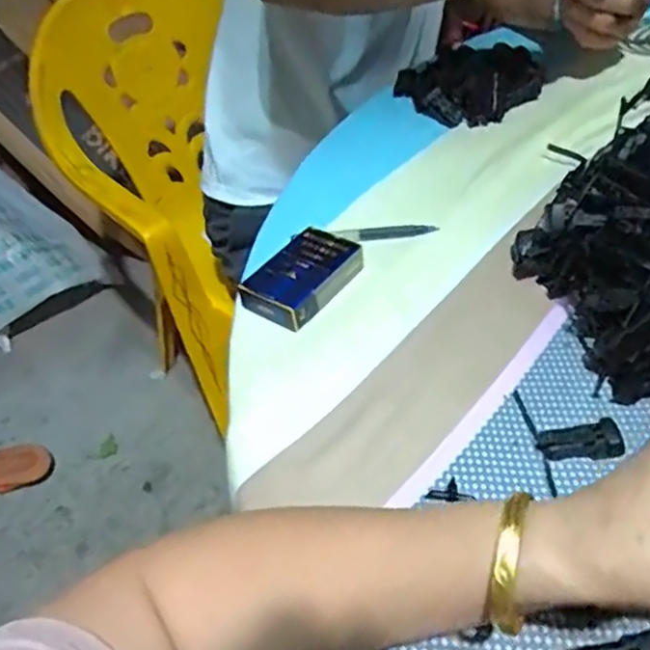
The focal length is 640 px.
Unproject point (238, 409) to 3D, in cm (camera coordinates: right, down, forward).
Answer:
(-5.9, 5.8, 44.0)

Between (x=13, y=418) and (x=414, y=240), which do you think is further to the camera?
(x=13, y=418)

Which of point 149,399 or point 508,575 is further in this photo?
point 149,399

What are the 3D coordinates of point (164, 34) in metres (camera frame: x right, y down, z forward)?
(-0.324, -0.587, 1.308)

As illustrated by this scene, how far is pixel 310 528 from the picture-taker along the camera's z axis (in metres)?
0.29

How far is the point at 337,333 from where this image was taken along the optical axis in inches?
18.52

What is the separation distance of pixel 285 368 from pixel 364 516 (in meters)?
0.18

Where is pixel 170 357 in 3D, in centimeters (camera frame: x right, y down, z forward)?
(-38.0, 8.0, 158.1)

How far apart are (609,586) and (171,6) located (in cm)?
138.6

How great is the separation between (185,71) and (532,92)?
92.5cm

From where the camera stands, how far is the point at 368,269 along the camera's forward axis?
51.4 cm

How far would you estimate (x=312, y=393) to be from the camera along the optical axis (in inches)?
16.94

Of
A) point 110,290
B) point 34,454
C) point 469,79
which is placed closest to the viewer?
point 469,79

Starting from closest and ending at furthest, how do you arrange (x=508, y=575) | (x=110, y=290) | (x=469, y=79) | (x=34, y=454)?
(x=508, y=575) → (x=469, y=79) → (x=34, y=454) → (x=110, y=290)

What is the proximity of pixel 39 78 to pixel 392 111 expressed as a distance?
76.3 centimetres

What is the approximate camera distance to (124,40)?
4.139 ft

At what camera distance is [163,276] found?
1.05 m

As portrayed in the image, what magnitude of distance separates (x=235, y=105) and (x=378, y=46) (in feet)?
0.79

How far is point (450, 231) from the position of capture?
53.5 centimetres

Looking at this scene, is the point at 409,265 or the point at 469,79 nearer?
the point at 409,265

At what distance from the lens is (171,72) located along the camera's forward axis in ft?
4.48

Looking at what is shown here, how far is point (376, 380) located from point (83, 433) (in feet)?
4.14

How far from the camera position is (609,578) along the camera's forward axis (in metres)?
0.21
